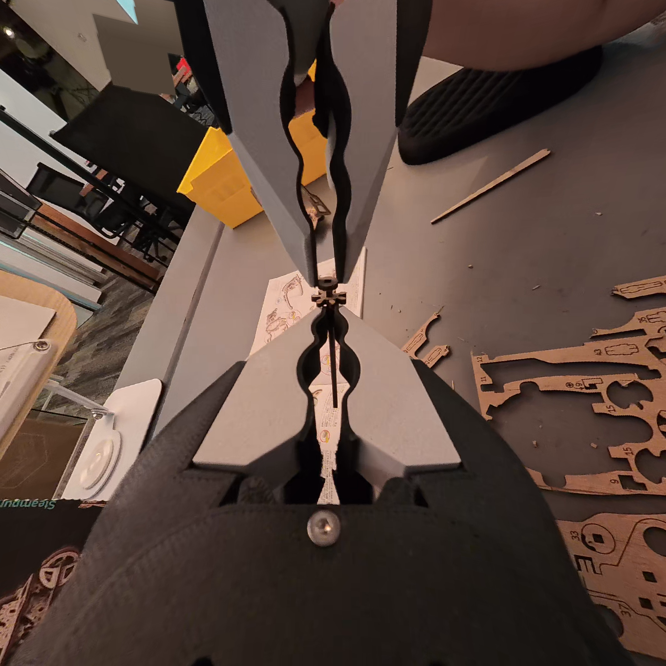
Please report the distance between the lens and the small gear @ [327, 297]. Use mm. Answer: Roughly 134 millimetres
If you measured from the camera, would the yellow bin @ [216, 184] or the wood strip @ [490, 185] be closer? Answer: The wood strip
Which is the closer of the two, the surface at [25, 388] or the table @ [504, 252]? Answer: The table @ [504, 252]
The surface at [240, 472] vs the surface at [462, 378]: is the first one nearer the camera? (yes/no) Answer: Yes
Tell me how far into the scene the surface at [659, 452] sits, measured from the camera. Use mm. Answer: Roughly 128 millimetres
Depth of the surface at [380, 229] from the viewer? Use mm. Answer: Roughly 307 millimetres
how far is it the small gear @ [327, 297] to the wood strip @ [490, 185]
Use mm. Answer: Roughly 217 millimetres
